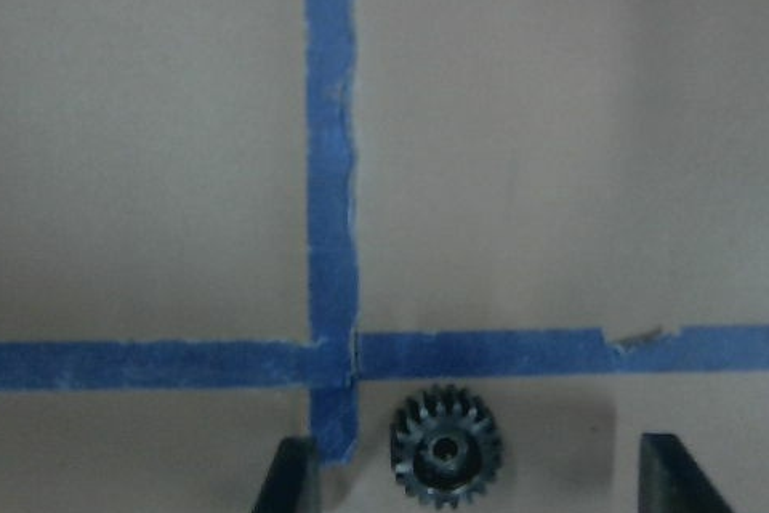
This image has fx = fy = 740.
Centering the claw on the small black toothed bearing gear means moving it 0.7 centimeters left and 0.7 centimeters up.
